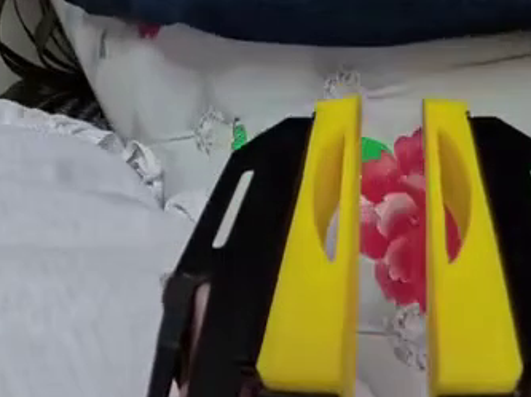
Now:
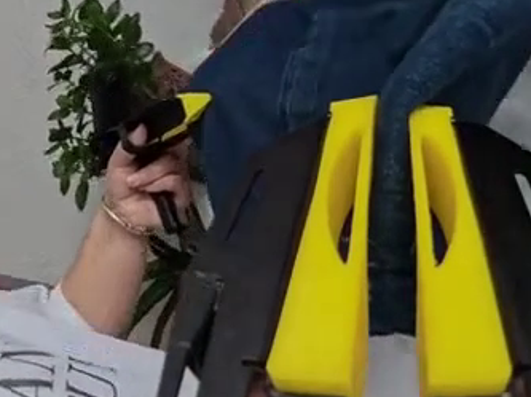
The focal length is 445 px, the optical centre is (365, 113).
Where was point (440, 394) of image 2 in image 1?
on the gripper
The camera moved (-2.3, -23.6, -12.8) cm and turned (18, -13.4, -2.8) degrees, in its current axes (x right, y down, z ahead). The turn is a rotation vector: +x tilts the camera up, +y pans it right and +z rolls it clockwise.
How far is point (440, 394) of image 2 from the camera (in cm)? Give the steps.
Match in image 1: it moves with the camera, so can't triangulate
Depth ~ 5.8 cm
